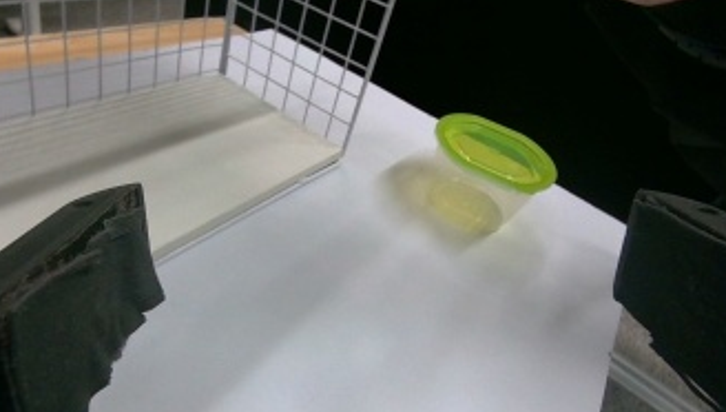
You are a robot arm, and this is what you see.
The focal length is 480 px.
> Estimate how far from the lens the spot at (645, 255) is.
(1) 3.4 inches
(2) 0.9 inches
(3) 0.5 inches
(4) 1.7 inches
(1)
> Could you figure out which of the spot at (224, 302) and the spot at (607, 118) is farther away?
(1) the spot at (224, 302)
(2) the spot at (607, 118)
(2)
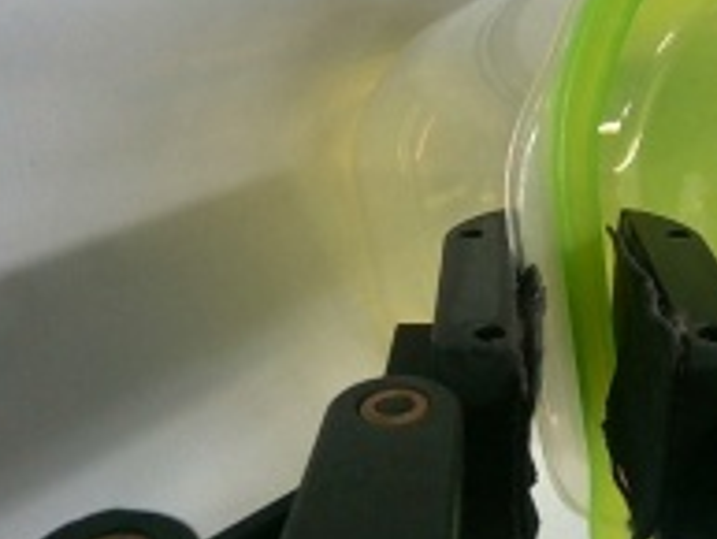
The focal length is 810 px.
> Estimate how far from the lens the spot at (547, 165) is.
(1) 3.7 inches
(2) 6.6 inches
(1)
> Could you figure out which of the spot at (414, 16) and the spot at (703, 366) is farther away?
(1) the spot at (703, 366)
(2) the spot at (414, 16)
(2)
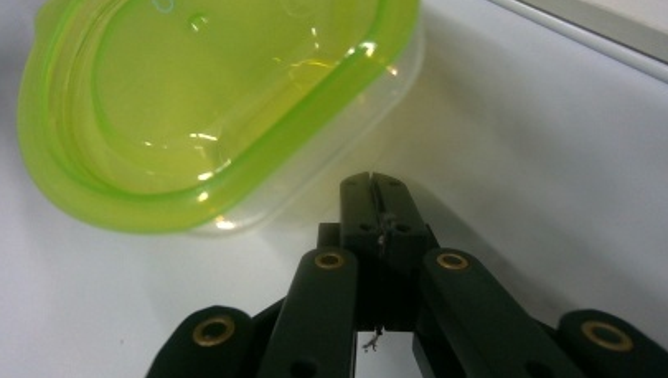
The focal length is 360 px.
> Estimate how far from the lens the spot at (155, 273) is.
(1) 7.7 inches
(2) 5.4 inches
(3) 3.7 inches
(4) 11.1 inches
(2)
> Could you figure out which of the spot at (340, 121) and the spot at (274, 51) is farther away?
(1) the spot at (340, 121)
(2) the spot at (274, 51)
(2)
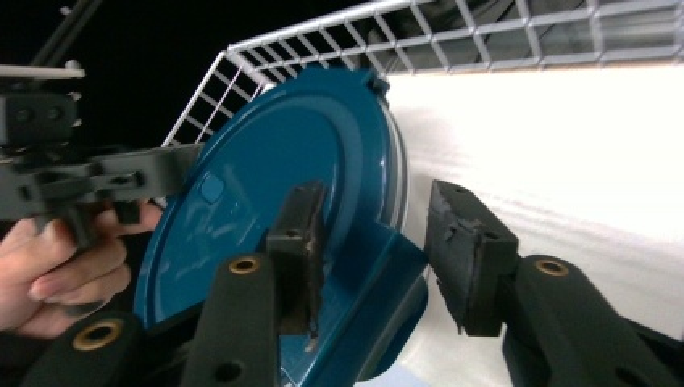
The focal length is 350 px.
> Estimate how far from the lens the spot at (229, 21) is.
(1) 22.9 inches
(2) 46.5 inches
(2)
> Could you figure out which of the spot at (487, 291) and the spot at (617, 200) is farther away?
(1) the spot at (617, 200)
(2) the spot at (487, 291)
(1)
